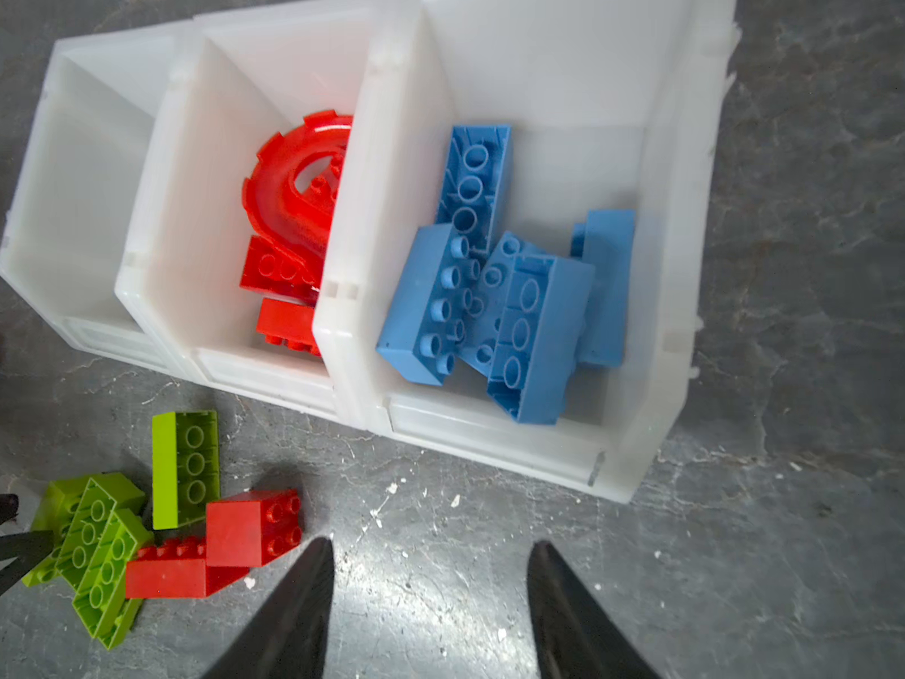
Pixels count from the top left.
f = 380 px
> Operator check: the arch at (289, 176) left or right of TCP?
Left.
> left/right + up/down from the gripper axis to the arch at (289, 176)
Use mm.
Left 87 mm and up 69 mm.
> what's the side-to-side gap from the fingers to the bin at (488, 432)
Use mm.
Right 20 mm.
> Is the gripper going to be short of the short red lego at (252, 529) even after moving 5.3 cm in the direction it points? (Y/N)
Y.
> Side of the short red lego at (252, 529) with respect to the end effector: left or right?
Left.
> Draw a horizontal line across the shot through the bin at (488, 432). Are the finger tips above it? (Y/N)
N.
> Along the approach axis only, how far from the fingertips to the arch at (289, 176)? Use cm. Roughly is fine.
17 cm.
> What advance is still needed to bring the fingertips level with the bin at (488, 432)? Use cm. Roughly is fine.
7 cm.
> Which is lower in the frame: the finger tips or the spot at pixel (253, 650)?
The spot at pixel (253, 650).
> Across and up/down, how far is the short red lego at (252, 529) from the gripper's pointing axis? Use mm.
Left 100 mm and down 87 mm.
